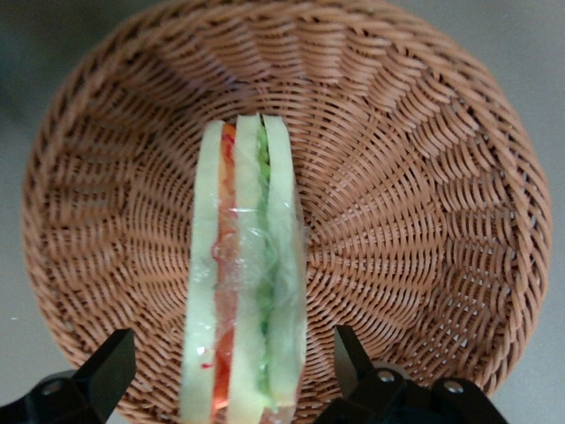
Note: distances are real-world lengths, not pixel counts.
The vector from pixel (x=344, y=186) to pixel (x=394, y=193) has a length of 31 mm.
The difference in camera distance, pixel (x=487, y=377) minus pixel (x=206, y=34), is 26 mm.
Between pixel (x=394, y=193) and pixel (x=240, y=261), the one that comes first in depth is pixel (x=240, y=261).
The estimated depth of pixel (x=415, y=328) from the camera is 236 mm.
